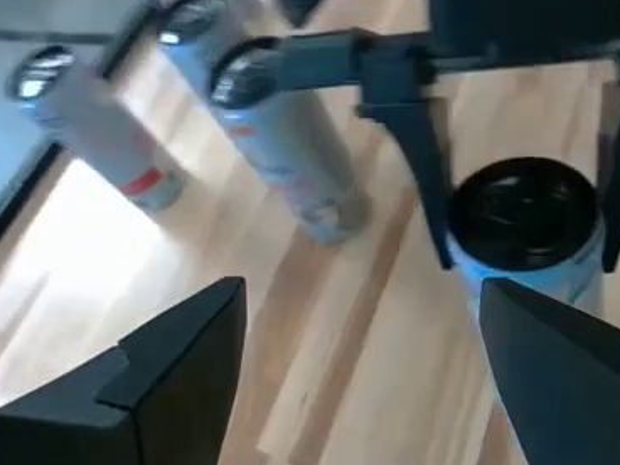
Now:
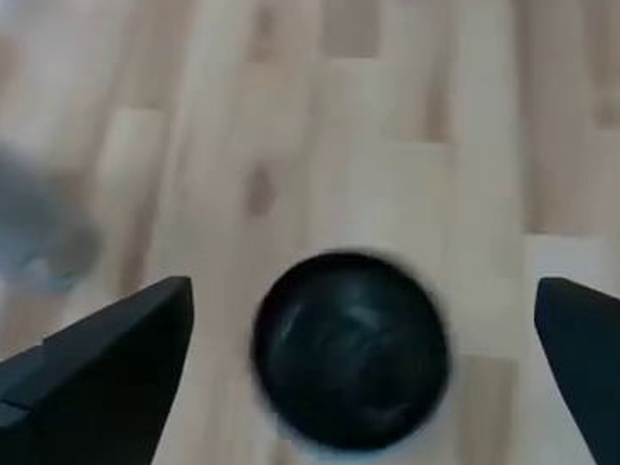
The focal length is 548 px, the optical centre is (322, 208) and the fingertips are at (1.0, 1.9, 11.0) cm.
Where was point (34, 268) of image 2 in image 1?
[325, 214]
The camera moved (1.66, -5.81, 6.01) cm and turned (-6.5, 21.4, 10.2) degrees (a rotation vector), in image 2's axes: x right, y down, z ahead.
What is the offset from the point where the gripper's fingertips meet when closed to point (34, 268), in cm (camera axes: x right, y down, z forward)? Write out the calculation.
In image 1: (325, 214)
Lens distortion: small
Corrected for the turn = (325, 214) rotated by (6.5, -21.4, -10.2) degrees = (106, 168)
Disparity in y = 168 - 268 = -100 px
Pixels from centre = 168 - 208 = -40 px
Depth = (focal length * move down - pixels from centre * move ahead) / disparity = (548 * (-5.81) - (-40) * 6.01) / (-100) = (-3183.88 - (-240.4)) / (-100) = -2943.48 / (-100) = 29.4 cm
Right of the camera ~ -15.6 cm
Down from the camera ~ 3.3 cm
Offset = (right, down, depth) - fingertips = (-15.6, 3.3, 29.4) - (1.0, 1.9, 11.0) = (-16.6, 1.4, 18.4) cm
Would closing now pinch that exact spot? no
